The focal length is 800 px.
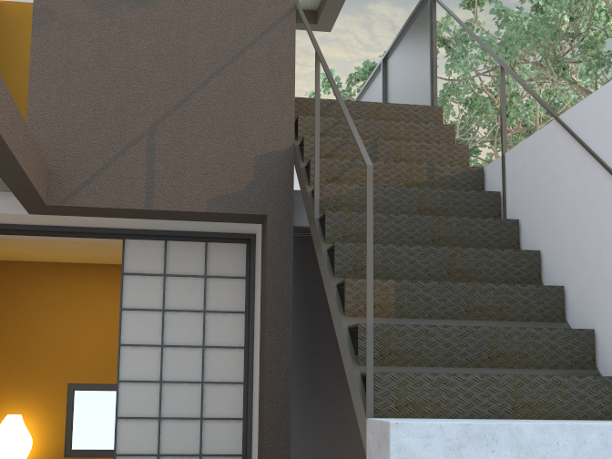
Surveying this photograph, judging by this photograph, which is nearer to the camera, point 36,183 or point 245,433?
point 36,183

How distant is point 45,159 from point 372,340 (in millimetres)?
2838

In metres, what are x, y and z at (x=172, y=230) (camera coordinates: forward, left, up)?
(5.86, 0.98, -0.01)

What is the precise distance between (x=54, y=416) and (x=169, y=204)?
394cm

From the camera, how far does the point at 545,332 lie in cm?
366

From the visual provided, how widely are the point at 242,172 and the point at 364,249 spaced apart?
4.89ft

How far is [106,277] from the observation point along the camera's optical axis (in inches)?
333

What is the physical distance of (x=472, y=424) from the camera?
9.60 ft

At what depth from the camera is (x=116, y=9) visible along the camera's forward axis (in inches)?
213

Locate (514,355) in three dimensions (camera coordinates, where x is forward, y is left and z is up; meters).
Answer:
(3.62, -0.93, -0.57)

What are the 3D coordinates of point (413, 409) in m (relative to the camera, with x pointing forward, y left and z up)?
(3.25, -0.43, -0.73)

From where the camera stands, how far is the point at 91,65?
530 cm

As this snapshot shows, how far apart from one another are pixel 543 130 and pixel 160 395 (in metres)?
3.17

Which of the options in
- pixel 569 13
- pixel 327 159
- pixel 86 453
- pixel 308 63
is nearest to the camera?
pixel 327 159

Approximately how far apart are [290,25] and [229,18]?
41cm

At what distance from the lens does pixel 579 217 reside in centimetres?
393

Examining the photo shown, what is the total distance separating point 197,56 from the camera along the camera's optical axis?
5.44 m

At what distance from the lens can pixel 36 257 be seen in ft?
26.5

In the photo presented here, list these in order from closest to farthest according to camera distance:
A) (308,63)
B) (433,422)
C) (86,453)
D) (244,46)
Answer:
(433,422) → (244,46) → (86,453) → (308,63)

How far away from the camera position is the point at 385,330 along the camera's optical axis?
354 centimetres

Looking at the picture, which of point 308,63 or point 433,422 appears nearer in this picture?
point 433,422

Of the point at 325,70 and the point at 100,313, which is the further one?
the point at 100,313

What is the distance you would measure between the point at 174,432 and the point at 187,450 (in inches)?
6.3
